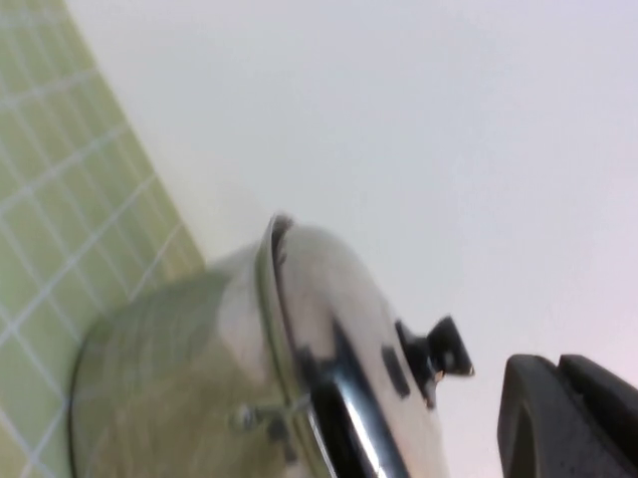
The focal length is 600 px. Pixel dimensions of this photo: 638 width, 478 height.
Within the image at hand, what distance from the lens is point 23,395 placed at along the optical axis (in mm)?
290

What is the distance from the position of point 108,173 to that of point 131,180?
0.125 ft

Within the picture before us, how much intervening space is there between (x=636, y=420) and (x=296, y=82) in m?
0.49

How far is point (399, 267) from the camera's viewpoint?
60.3cm

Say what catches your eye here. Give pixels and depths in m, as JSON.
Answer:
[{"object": "lid", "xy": [336, 310], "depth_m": 0.307}]

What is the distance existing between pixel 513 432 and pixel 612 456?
2.8 centimetres

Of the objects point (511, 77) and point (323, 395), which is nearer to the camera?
point (323, 395)

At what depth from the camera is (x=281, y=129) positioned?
563 mm

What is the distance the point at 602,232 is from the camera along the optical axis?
58.6 centimetres

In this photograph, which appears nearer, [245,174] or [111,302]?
[111,302]

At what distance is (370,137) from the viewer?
561 mm

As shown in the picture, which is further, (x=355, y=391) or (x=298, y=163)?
(x=298, y=163)

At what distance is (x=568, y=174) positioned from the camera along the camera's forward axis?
56.8 centimetres

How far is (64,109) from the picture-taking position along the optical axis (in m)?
0.45

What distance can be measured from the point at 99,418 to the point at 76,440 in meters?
0.02

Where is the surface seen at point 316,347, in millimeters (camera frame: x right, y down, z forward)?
(-1, 51, 282)

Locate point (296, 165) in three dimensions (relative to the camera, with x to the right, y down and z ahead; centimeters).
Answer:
(-2.1, -7.0, 57.4)

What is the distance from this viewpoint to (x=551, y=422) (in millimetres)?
85
